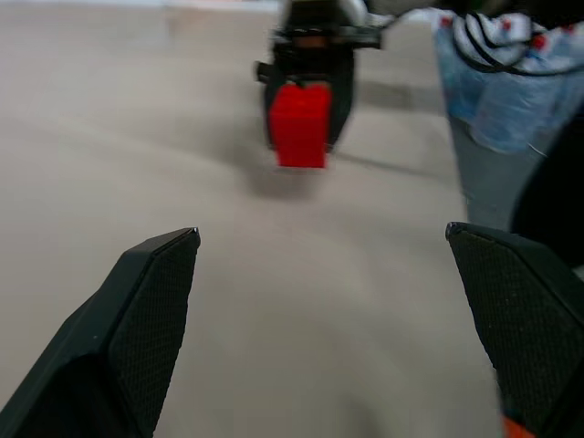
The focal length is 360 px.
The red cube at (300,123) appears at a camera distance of nineteen centimetres.
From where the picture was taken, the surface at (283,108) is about twenty centimetres away.
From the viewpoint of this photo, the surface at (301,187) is twenty-four centimetres away.
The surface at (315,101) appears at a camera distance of twenty centimetres.
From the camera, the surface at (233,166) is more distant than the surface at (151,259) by nineteen centimetres.
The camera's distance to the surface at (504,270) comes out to eight centimetres.
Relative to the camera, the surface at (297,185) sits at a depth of twenty-five centimetres.
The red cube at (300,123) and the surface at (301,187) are six centimetres apart.
